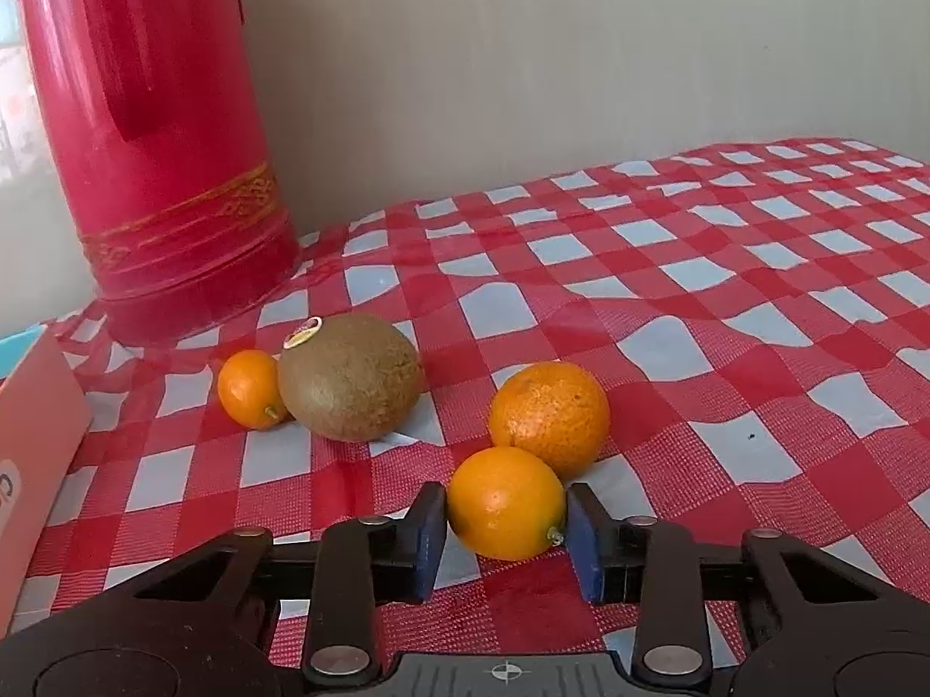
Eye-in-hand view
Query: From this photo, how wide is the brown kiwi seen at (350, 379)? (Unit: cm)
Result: Just about 5.6 cm.
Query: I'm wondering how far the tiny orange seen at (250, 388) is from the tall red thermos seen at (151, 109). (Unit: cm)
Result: 17.4 cm or so.
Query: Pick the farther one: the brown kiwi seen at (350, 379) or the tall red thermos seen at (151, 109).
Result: The tall red thermos is the farther one.
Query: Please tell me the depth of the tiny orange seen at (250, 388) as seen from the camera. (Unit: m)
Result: 0.211 m from the camera.
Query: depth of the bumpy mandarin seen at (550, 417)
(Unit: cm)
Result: The camera is 16.9 cm from the bumpy mandarin seen at (550, 417).
